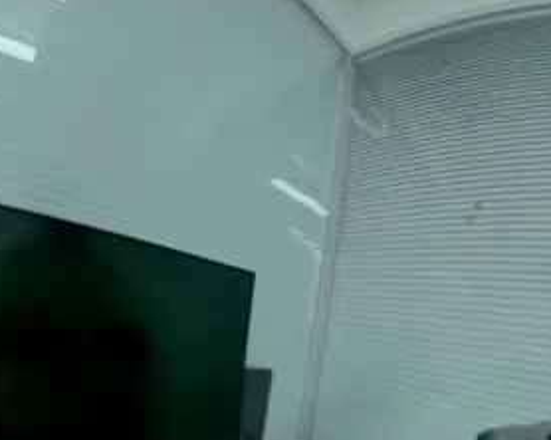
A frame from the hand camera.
### Which has the larger depth value, pixel x=407, y=129 or pixel x=2, y=276?
pixel x=407, y=129

### Which has the larger depth value, pixel x=266, y=171 or pixel x=177, y=413?
pixel x=266, y=171

### Which has the larger depth value, pixel x=337, y=191 or pixel x=492, y=260?
pixel x=337, y=191

